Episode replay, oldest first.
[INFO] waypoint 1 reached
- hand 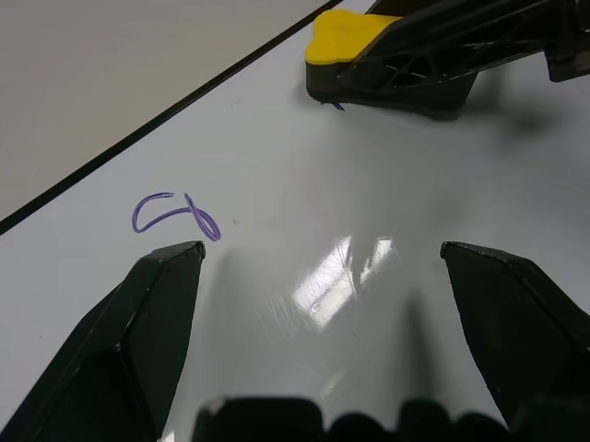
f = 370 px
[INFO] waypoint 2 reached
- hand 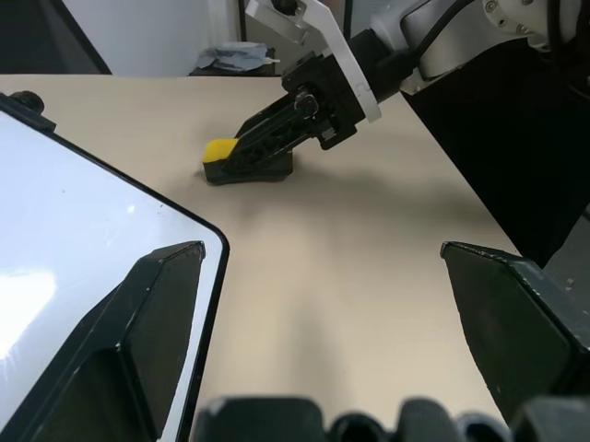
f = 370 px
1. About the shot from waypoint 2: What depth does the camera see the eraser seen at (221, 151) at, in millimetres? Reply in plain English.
In camera coordinates, the eraser seen at (221, 151) has a depth of 287 mm.
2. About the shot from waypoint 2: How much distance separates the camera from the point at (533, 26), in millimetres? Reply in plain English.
From the look of it, the point at (533, 26) is 219 mm from the camera.
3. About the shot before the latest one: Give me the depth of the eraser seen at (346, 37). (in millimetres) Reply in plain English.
Looking through the camera, the eraser seen at (346, 37) is about 148 mm away.
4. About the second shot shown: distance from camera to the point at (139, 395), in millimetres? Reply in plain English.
Relative to the camera, the point at (139, 395) sits at a depth of 62 mm.
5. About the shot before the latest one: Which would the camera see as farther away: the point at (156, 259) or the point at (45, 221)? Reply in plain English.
For the point at (156, 259) versus the point at (45, 221), the deeper object is the point at (45, 221).
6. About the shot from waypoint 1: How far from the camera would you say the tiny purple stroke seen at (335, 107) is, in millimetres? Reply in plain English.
In camera coordinates, the tiny purple stroke seen at (335, 107) has a depth of 167 mm.
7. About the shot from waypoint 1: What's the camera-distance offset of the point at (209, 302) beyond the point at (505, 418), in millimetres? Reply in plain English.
Along the optical axis, the point at (209, 302) lies beyond the point at (505, 418) by 48 mm.
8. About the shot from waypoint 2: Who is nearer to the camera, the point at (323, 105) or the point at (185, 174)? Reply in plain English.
Between the point at (185, 174) and the point at (323, 105), the nearer to the camera turns out to be the point at (323, 105).
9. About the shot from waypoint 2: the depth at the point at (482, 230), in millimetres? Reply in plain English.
The point at (482, 230) appears at a camera distance of 274 mm.
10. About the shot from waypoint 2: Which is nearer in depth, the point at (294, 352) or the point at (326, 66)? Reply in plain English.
The nearer to the camera, of the point at (294, 352) and the point at (326, 66), is the point at (294, 352).
